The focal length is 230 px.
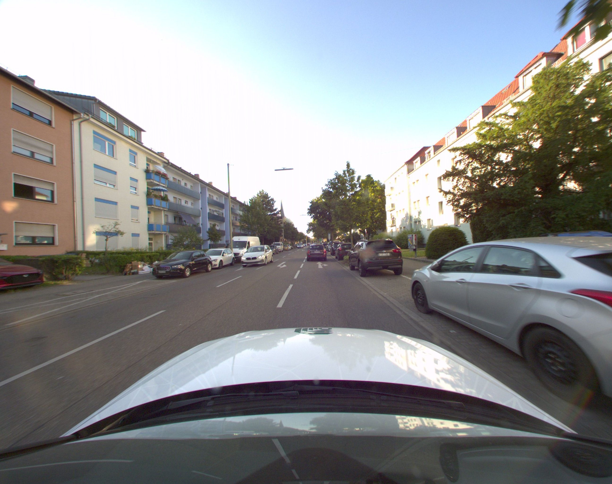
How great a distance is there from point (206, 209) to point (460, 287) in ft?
139

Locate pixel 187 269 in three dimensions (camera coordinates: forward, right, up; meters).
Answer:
(12.18, -6.53, -1.52)

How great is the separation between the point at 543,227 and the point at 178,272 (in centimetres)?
1657

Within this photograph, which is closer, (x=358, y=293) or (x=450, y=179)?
(x=358, y=293)

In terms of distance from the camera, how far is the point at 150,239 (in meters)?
28.2

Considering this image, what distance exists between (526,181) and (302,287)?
997 cm

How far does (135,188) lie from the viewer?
24.4 metres

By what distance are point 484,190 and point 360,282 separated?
7277 millimetres

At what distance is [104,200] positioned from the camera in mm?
20529

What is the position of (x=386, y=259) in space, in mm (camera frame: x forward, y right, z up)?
(9454, 3149, -752)

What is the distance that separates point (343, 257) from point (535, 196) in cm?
1139

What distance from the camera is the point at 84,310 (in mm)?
6045

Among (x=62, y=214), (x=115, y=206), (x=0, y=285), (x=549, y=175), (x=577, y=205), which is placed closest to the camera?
(x=577, y=205)

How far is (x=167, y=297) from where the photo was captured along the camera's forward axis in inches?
277

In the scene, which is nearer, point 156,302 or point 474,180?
point 156,302

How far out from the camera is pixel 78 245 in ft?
59.1

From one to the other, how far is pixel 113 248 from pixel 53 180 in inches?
236

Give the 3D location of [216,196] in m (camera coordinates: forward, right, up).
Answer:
(47.03, -19.19, 9.05)

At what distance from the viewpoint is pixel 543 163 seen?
7.77 m

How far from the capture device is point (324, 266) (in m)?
15.3

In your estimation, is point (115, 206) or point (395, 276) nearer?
point (395, 276)

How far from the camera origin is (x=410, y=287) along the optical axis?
5.27 m

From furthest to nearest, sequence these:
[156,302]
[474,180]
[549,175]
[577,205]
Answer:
[474,180]
[549,175]
[577,205]
[156,302]
